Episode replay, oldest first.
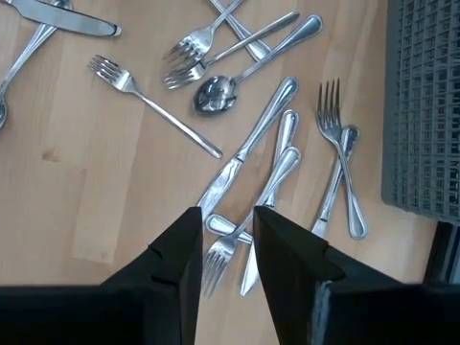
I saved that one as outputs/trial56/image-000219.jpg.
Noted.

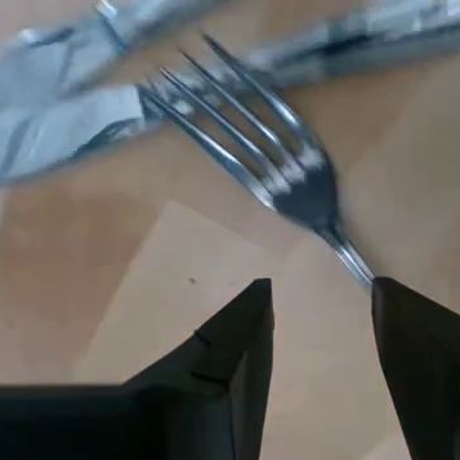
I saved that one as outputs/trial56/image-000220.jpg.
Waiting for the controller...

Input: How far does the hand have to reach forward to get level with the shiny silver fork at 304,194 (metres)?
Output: 0.042 metres.
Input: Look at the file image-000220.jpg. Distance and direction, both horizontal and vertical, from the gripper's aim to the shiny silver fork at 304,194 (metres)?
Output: 0.004 metres to the left / 0.017 metres up.
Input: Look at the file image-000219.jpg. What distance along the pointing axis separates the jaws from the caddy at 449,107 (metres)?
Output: 0.188 metres.
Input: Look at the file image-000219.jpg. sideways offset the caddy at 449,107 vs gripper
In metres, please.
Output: 0.218 metres to the right.
